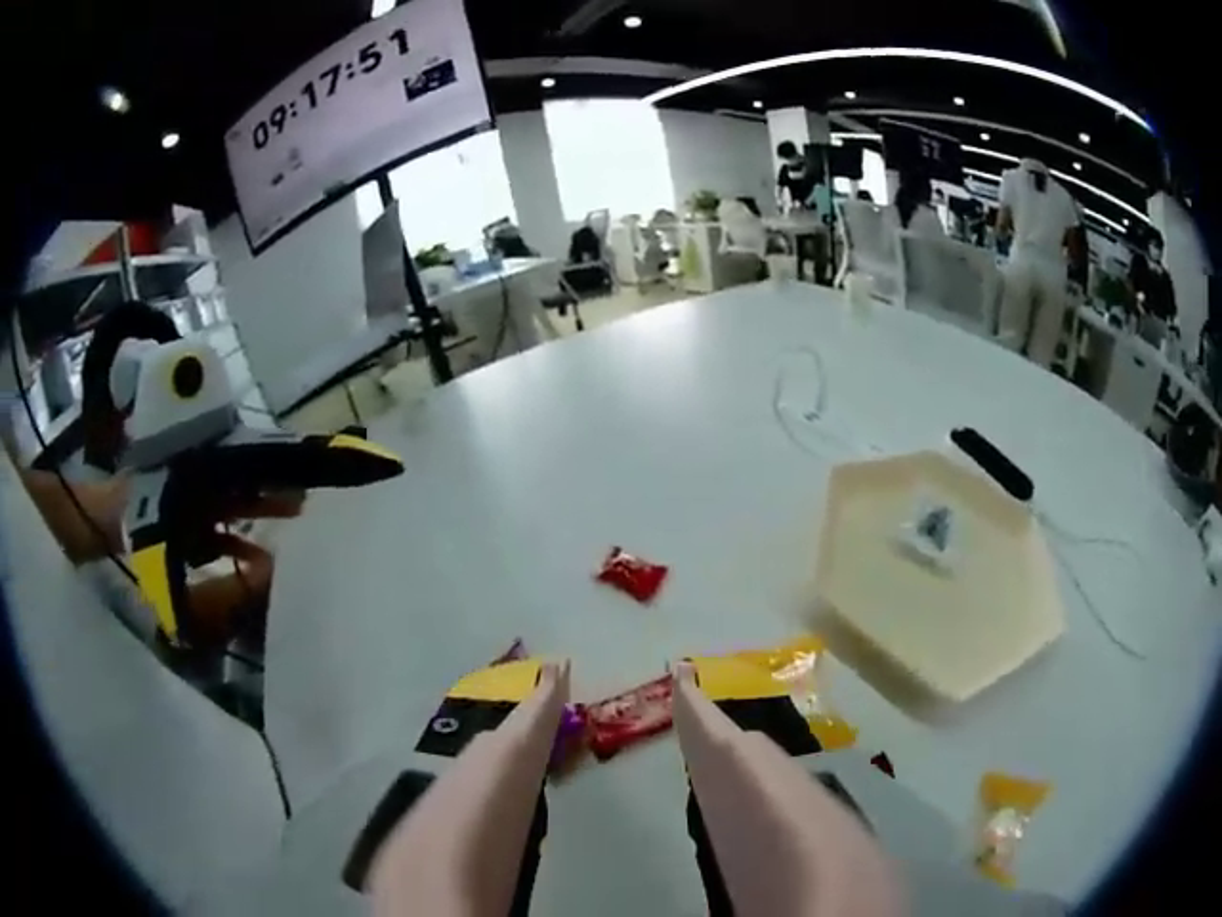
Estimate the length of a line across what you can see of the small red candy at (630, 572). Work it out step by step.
True span: about 4.4 cm
Endpoints: (603, 559), (660, 588)
Apparent span = sqrt((660 - 603)^2 + (588 - 559)^2) = 64 px
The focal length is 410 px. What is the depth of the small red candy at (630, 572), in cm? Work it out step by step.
Distance = focal length * true span / apparent span = 410 * 4.4 / 64 = 28.2 cm
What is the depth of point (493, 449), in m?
0.44
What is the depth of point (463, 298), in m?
1.85
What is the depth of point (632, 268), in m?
4.23
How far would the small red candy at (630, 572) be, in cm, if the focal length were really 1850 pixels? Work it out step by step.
Distance = focal length * true span / apparent span = 1850 * 4.4 / 64 = 127.2 cm
